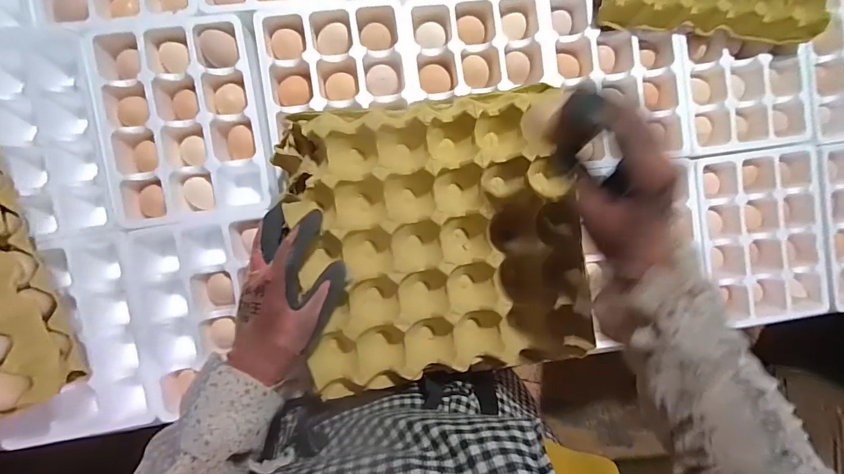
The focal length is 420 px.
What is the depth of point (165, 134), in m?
0.501
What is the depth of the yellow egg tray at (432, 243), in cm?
42.7
